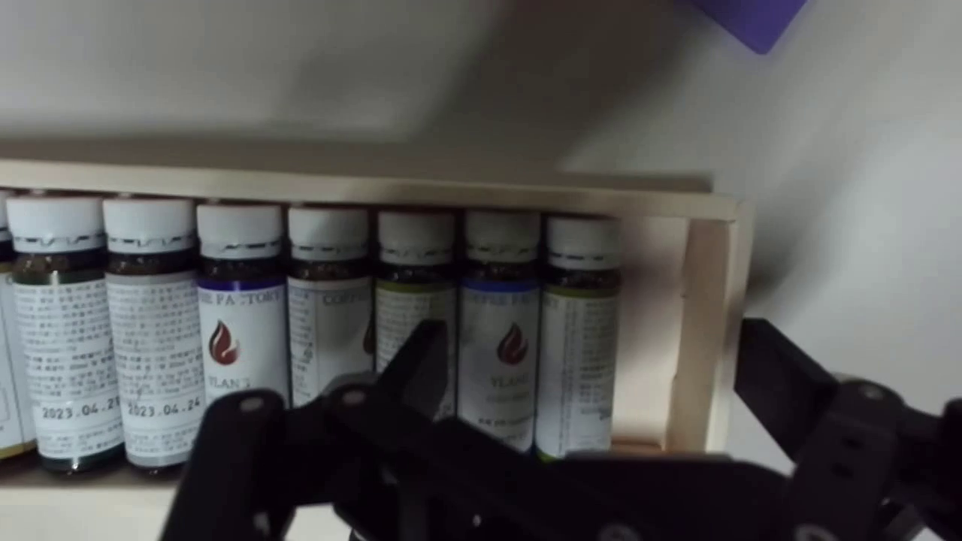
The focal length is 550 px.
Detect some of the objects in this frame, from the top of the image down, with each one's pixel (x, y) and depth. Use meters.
wooden box: [687, 248]; 0.169 m
small bottle: [151, 275]; 0.144 m
small bottle: [582, 279]; 0.150 m
small bottle: [329, 281]; 0.146 m
small bottle: [415, 281]; 0.148 m
small bottle: [241, 282]; 0.145 m
small bottle: [60, 288]; 0.144 m
small bottle: [500, 289]; 0.149 m
small bottle: [17, 433]; 0.155 m

